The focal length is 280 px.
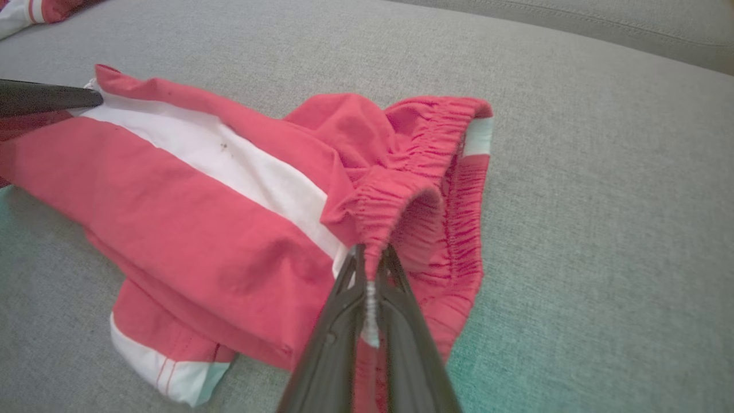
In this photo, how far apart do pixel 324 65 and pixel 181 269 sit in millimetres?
178

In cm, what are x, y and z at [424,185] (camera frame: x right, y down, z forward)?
(2.0, -1.6, 10.0)

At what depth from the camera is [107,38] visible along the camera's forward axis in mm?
261

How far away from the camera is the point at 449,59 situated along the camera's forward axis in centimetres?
21.4

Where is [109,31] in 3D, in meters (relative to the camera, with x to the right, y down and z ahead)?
(-0.263, -0.201, 0.270)

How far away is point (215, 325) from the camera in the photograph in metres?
0.114

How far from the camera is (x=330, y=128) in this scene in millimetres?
131

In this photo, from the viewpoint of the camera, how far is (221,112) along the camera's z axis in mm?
150

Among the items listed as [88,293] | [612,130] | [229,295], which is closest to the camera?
[229,295]

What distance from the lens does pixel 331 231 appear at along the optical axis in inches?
4.33

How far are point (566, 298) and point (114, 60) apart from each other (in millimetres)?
380

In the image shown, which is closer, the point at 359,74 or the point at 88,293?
the point at 88,293

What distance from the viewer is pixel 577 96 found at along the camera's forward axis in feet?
0.636

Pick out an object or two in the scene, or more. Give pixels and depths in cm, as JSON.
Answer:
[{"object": "elastic waistband", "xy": [401, 194], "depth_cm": 9.5}]

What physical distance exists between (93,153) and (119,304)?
0.095 metres

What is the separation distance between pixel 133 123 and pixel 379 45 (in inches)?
7.24

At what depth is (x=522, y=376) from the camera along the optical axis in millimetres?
117
